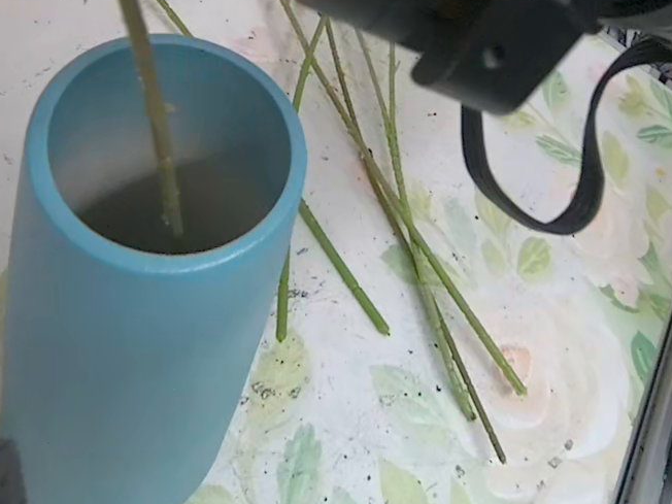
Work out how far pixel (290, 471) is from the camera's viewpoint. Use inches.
14.8 in
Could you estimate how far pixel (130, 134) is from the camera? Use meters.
0.212 m
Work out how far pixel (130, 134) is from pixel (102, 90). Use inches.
0.8 in
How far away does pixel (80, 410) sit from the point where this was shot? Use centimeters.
22.7 cm
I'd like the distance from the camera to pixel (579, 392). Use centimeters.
44.7 cm
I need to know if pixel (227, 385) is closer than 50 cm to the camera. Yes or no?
yes
